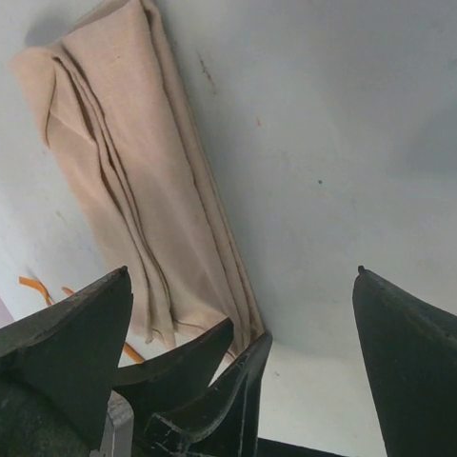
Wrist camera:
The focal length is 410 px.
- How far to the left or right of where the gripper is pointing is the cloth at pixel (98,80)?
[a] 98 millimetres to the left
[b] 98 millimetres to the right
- a
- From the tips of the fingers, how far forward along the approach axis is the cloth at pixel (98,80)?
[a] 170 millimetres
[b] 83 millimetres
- a
